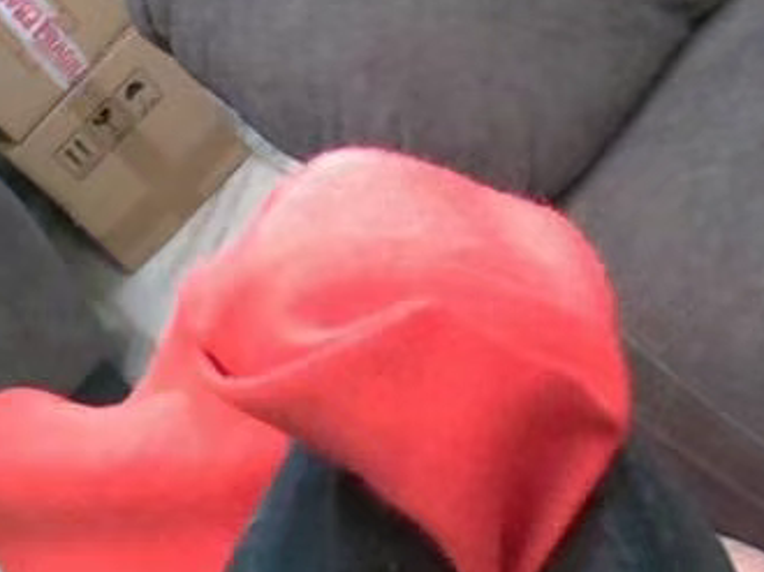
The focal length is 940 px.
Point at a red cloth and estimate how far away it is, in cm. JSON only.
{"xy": [406, 318], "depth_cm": 5.8}
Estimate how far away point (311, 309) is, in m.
0.062
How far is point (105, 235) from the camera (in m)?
1.214
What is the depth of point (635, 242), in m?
0.406
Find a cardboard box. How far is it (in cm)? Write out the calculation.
Pixel: (137, 147)
Opposite edges: (71, 90), (192, 211)
Size in the image = √((192 - 71)² + (211 - 90)²) = 171 px
Actual size ≈ 22.2 cm
Depth = focal length · actual size / size in the image = 940 · 22.2 / 171 = 122.0 cm
